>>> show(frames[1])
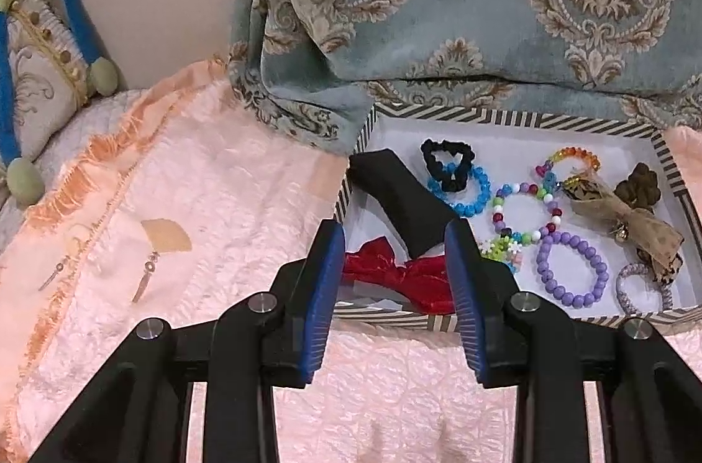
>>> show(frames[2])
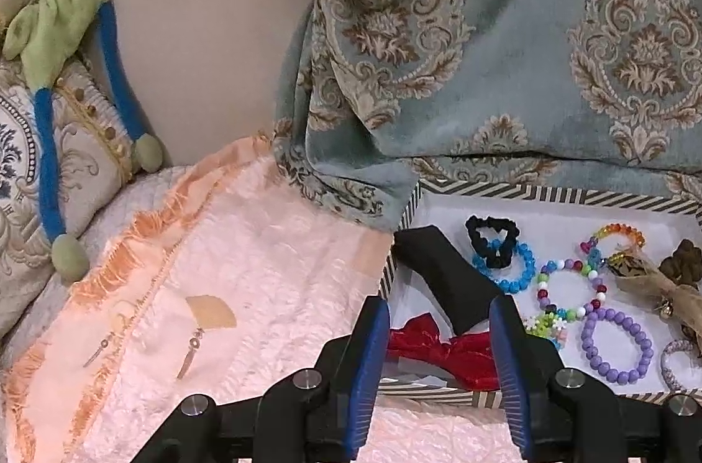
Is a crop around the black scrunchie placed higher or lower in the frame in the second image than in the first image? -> lower
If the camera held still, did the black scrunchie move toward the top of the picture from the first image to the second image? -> no
